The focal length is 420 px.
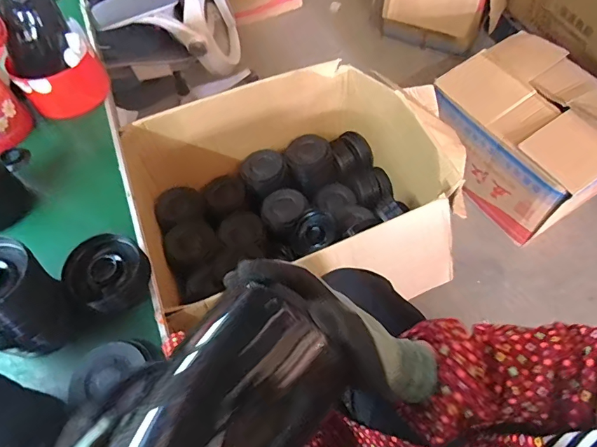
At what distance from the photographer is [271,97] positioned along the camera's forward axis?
3.607 feet

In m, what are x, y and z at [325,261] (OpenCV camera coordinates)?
(0.051, 0.071, 0.775)

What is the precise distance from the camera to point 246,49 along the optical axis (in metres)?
2.28

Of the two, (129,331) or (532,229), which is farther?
(532,229)

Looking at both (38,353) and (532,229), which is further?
(532,229)

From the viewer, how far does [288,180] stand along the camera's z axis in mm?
1163

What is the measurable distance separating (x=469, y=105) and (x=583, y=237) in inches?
26.10

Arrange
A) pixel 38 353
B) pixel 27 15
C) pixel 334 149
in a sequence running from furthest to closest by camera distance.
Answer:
1. pixel 334 149
2. pixel 27 15
3. pixel 38 353

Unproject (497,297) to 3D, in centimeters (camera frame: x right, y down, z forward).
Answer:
(71.5, 26.8, 148.1)

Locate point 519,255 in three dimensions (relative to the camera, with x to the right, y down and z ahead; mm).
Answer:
(799, 118, 1496)

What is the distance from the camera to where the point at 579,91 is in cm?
139.5

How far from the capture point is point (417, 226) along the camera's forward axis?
0.84m

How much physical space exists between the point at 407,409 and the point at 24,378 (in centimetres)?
58.4

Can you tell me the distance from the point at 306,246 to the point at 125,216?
16.88 inches

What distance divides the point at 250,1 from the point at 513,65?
1.40 metres

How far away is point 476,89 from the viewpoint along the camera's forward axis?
1.62 m

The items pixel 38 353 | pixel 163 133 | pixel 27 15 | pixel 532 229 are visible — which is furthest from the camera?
pixel 532 229

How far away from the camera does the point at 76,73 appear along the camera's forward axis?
0.91 m

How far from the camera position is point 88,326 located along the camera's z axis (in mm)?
679

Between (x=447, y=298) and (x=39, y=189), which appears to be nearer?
(x=39, y=189)

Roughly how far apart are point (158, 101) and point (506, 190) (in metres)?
1.36

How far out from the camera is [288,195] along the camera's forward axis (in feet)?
3.68

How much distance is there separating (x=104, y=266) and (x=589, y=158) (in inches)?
54.22
